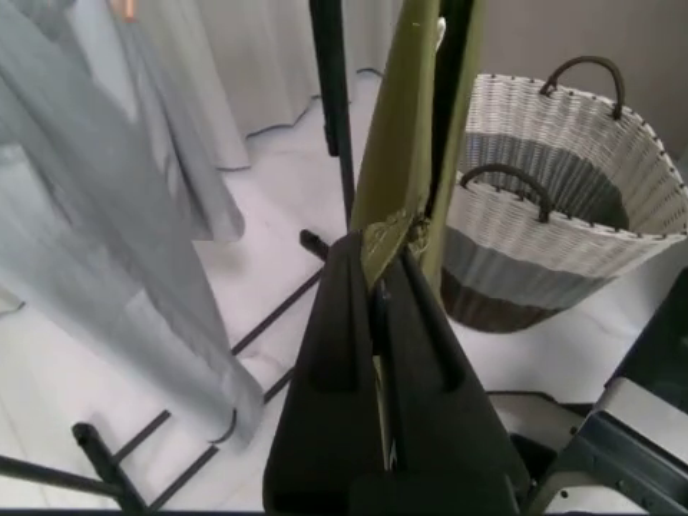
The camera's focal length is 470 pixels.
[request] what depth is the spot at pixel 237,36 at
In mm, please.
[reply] I'd estimate 1243 mm.
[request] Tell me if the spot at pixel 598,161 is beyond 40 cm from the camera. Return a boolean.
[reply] true
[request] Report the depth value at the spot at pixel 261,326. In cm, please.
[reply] Depth: 116.5 cm.
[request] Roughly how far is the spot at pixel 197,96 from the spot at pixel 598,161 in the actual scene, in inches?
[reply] The distance is about 38.6 in.
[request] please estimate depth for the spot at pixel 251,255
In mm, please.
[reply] I'd say 1292 mm.
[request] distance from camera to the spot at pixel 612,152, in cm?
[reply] Somewhere near 91.4 cm.
